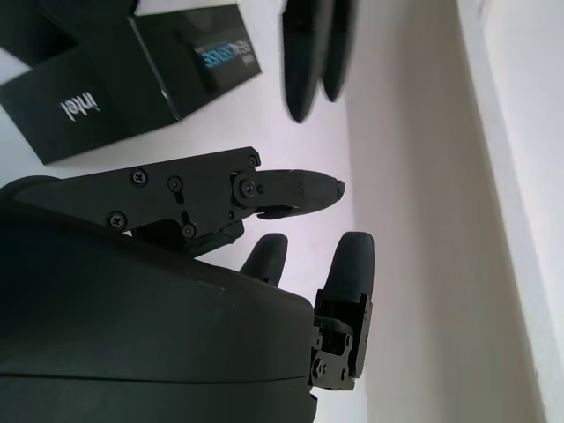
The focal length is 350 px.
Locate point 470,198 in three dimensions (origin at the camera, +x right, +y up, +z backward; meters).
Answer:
(0.311, 0.024, -0.594)

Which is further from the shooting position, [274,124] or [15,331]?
[274,124]

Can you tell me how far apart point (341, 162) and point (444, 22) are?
393 millimetres

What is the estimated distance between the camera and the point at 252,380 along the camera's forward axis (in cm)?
7.5

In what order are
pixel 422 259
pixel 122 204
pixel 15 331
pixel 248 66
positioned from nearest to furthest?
pixel 15 331
pixel 122 204
pixel 248 66
pixel 422 259

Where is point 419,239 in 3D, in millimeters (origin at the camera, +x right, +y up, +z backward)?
(230, -47, -610)

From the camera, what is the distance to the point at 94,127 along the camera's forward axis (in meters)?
0.146

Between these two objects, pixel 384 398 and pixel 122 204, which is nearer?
pixel 122 204

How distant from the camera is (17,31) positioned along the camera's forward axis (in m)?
0.153

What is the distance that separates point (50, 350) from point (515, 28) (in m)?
0.909

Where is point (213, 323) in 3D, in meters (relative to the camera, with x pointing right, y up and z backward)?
(-0.015, -0.022, -0.068)

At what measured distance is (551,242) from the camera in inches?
22.35

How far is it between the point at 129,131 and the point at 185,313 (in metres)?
0.105

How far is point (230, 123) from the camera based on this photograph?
12.94 inches

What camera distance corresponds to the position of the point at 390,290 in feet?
1.980

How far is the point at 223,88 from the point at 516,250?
1.719 feet

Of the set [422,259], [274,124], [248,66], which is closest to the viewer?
[248,66]

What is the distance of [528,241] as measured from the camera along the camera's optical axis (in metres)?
0.513

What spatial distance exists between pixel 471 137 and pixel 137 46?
2.070 ft

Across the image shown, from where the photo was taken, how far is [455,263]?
57.9cm

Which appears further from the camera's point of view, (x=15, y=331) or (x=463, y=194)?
(x=463, y=194)

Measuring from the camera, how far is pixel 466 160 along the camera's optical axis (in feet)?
2.012

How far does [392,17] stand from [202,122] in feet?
2.154
